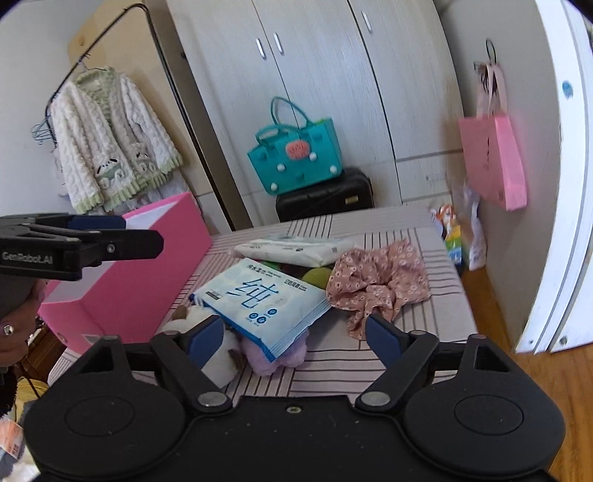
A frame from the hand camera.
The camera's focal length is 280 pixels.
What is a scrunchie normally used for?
Tying back hair
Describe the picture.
Black robot grippers are near a striped surface holding a pink box, white packs, soft toys and a scrunchie, with bags, cabinets and a hanging cardigan behind.
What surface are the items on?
They are on a flat surface covered with a pale striped cloth.
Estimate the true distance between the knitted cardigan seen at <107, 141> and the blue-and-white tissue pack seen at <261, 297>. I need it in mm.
1059 millimeters
